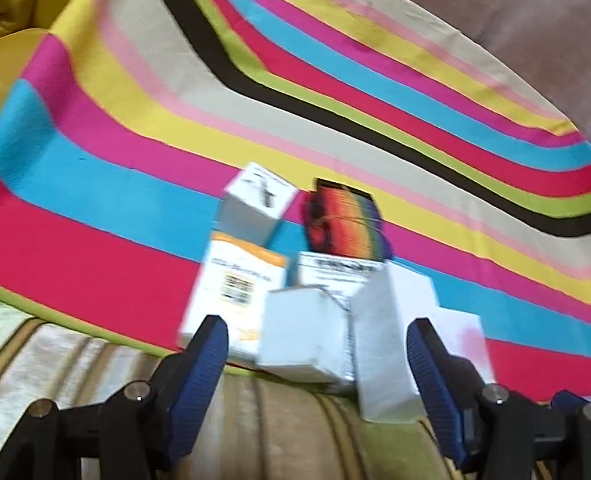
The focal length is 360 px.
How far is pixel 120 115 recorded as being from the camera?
27.8 centimetres

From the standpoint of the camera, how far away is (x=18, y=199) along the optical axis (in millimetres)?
201

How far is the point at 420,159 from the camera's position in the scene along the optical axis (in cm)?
46.0

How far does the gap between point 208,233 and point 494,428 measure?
227mm

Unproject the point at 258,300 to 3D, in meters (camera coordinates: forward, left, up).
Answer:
(0.207, 0.022, -0.035)

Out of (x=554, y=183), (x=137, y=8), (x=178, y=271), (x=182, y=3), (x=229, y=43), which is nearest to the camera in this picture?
(x=178, y=271)

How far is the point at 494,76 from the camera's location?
0.589 metres

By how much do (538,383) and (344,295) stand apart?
25.2cm

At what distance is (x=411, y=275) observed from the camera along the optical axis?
0.666ft

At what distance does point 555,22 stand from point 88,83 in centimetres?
76.7

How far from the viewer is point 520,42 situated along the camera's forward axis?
53.1 centimetres

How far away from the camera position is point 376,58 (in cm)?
55.2

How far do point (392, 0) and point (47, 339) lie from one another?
0.662 m

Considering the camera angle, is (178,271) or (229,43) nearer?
(178,271)

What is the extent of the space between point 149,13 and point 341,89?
30.5cm

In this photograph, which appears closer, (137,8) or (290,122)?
(137,8)

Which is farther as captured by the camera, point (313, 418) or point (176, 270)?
point (176, 270)

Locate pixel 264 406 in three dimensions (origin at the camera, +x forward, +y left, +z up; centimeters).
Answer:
(16.0, 1.6, -8.0)

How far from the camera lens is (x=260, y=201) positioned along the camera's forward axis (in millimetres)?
237

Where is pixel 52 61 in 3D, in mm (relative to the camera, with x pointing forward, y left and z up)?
(203, 189, 133)

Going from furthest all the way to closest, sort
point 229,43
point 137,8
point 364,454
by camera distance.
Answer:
1. point 229,43
2. point 137,8
3. point 364,454

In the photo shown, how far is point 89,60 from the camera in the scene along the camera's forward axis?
0.797ft

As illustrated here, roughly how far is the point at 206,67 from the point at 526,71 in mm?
643
